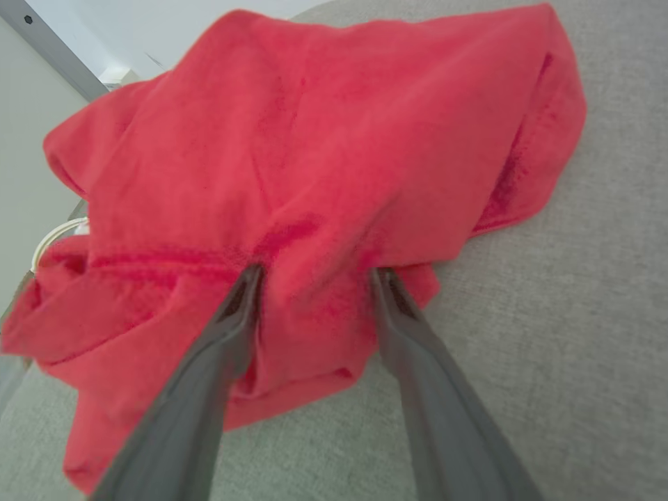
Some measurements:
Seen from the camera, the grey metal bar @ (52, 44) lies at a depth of 54.1 centimeters.
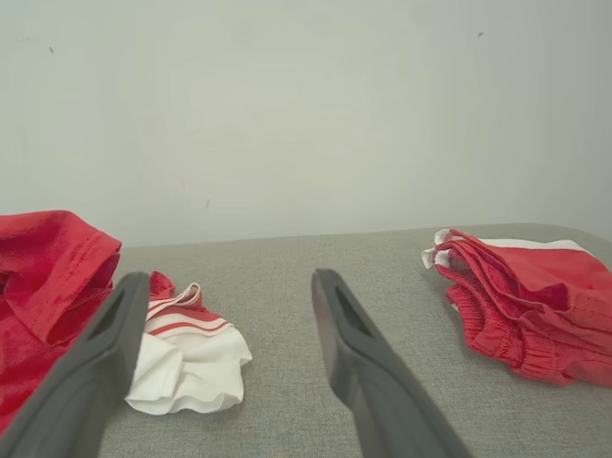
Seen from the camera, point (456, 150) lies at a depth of 63.5 centimeters.
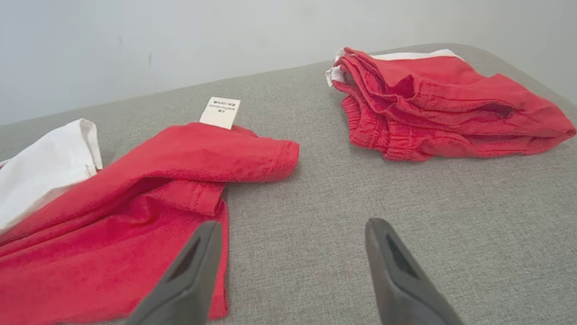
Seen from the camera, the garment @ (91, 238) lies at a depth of 24.5 centimeters.
